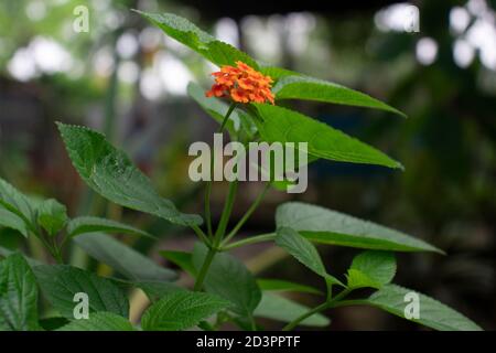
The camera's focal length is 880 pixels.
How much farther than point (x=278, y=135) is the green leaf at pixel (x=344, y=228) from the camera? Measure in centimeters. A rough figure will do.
6
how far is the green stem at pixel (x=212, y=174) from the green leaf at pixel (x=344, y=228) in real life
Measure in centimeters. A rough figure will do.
7
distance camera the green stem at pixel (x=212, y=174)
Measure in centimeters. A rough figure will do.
34
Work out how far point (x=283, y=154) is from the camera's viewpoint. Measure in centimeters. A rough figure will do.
35
